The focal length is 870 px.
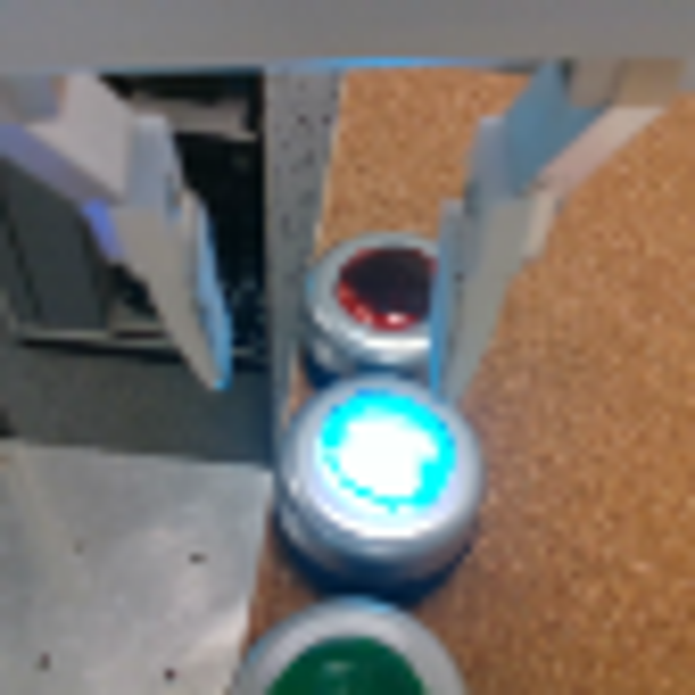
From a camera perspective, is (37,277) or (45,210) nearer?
(45,210)

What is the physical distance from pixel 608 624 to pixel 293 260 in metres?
1.184

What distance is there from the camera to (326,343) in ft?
1.030

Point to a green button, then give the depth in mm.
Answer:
(359, 657), 236 mm

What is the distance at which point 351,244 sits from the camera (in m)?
0.334

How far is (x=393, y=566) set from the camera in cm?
26.2

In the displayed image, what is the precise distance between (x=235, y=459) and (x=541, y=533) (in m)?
1.602

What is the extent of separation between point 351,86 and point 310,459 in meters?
0.265

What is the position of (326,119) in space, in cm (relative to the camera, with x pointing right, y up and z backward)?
(-4.0, 31.9, -121.5)

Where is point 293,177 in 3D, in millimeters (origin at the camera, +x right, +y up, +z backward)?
(-92, 253, -1291)

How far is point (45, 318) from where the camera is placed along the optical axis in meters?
1.945

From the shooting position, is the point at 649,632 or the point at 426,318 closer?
the point at 649,632

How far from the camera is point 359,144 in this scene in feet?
1.439

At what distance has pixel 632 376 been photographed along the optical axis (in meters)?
0.351

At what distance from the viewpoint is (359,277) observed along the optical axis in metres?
0.320

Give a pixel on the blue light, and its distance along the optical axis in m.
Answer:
(384, 459), 0.268 m

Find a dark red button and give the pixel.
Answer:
[376,301]

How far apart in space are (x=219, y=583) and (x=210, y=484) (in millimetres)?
98

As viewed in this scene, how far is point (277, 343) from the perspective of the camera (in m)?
1.577

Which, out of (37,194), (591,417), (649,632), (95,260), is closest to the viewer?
(649,632)
